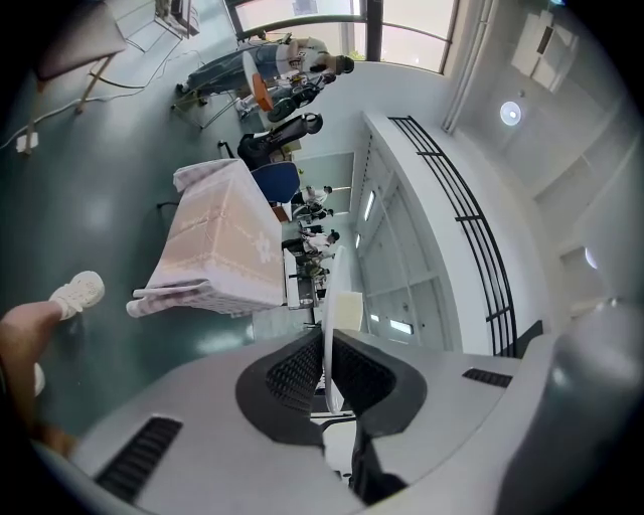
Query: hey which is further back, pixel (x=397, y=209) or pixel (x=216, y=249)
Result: pixel (x=397, y=209)
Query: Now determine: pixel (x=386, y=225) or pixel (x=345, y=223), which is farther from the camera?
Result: pixel (x=345, y=223)
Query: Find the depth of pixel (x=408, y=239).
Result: 2.69 meters
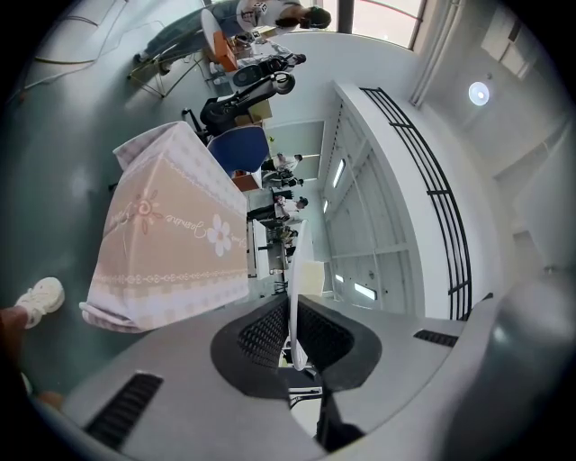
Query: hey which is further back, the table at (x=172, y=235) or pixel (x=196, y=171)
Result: pixel (x=196, y=171)
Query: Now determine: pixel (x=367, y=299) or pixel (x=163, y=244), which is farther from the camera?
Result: pixel (x=367, y=299)
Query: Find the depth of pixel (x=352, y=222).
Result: 3.69 meters
